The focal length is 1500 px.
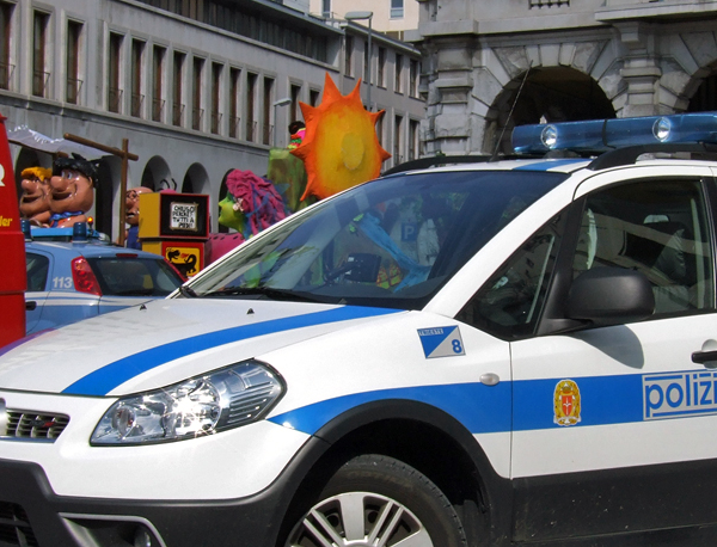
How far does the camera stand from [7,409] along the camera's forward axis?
4.83 metres

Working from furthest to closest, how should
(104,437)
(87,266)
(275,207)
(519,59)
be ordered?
(519,59) > (275,207) > (87,266) > (104,437)

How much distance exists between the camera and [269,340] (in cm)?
477

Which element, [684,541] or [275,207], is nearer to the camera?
[684,541]

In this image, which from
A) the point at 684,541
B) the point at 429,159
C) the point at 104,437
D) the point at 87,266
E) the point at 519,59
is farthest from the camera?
the point at 519,59

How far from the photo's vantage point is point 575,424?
5.15 meters

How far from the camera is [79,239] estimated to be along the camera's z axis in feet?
63.8

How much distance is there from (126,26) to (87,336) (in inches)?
2046

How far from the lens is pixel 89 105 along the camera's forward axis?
5362 cm

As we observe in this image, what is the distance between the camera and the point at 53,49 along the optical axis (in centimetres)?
5127

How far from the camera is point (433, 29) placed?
106 feet

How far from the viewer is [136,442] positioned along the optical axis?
179 inches

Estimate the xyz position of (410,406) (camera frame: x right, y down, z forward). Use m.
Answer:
(0.17, 0.43, 4.79)

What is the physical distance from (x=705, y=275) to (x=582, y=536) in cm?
118

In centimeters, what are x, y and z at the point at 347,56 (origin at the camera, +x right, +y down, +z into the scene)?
(-56, -1069, 7376)

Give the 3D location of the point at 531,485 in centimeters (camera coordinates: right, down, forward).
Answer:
(59, 72, 506)

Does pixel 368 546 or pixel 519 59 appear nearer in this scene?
pixel 368 546

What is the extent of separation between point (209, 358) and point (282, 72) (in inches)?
2535

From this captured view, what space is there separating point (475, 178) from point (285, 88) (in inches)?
2497

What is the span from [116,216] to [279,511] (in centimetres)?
4978

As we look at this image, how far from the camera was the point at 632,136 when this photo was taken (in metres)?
6.63

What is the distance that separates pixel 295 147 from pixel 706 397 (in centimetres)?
1392

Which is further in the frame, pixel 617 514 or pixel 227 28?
pixel 227 28
